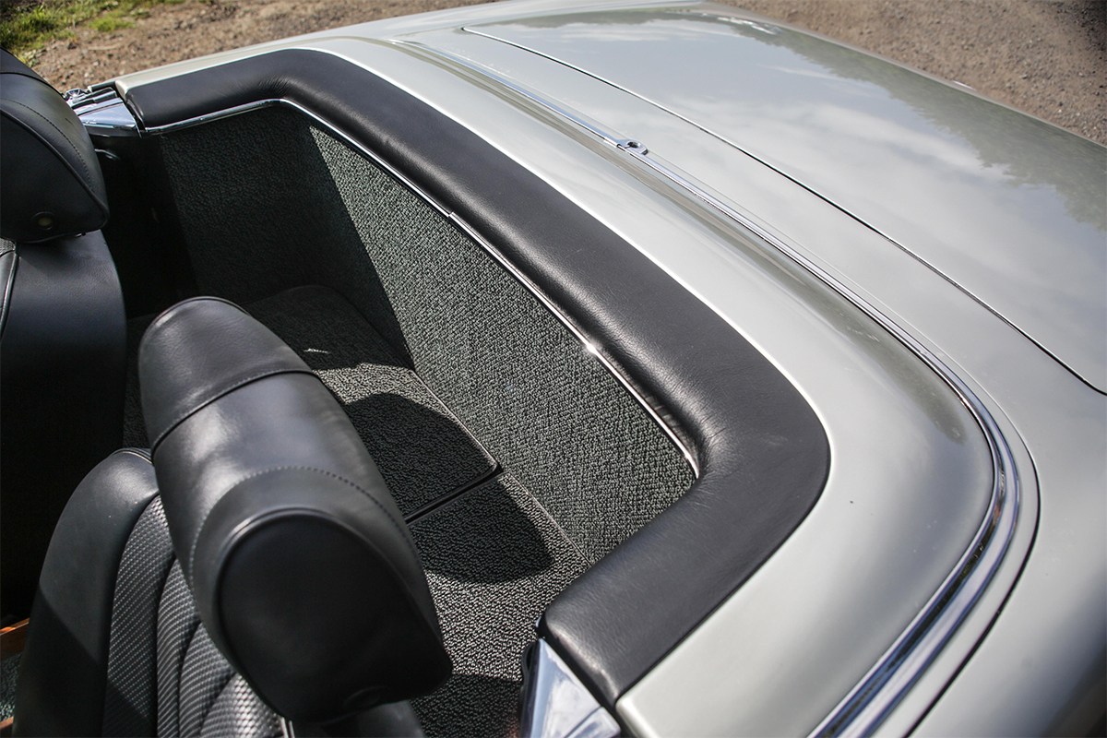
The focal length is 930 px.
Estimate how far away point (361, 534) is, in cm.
52.5
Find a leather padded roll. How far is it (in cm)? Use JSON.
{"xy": [281, 520], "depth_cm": 51.6}
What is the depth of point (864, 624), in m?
0.571
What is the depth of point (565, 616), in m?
0.579
